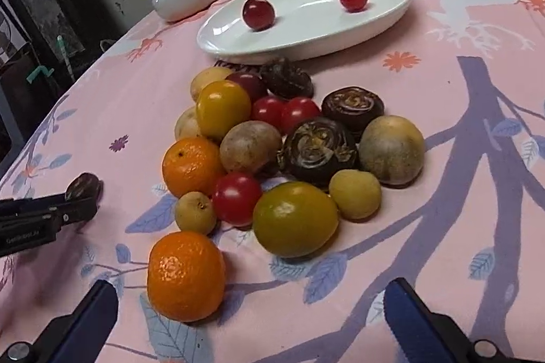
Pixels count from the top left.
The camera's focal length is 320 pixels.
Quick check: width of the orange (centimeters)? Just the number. 3.9
